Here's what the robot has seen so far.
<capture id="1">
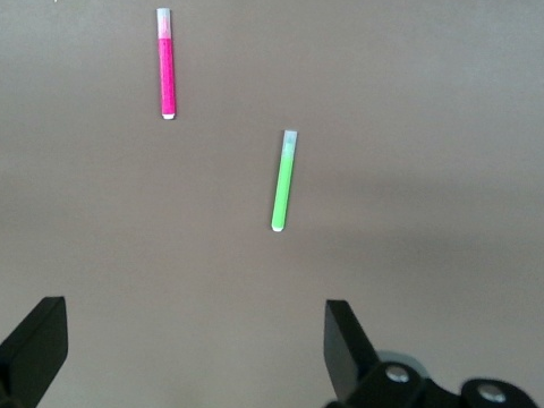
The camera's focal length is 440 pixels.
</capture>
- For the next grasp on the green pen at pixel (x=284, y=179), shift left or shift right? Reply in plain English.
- Looks like right.
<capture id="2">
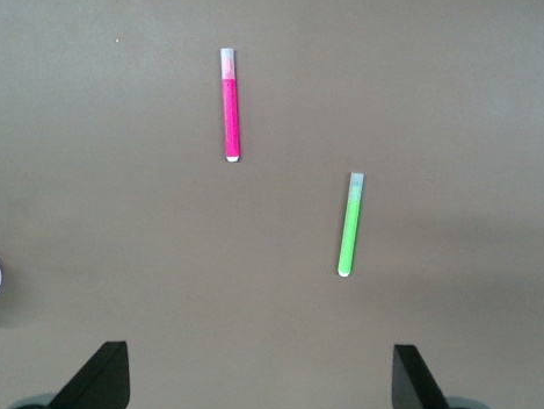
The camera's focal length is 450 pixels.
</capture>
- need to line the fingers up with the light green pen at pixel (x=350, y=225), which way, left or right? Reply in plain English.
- Easy: right.
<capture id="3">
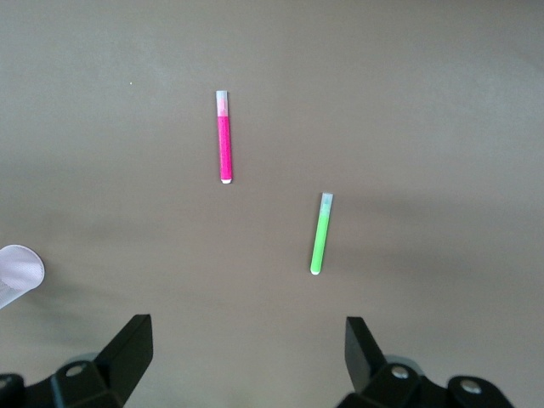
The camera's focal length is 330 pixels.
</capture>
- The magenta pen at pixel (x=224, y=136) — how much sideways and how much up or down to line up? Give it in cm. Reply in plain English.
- 5.8 centimetres left and 12.3 centimetres up to line up with the magenta pen at pixel (x=224, y=136).
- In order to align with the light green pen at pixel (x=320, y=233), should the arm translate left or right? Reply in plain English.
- Right.
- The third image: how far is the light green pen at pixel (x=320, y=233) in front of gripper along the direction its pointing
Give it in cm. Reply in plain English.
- 34.5 centimetres.
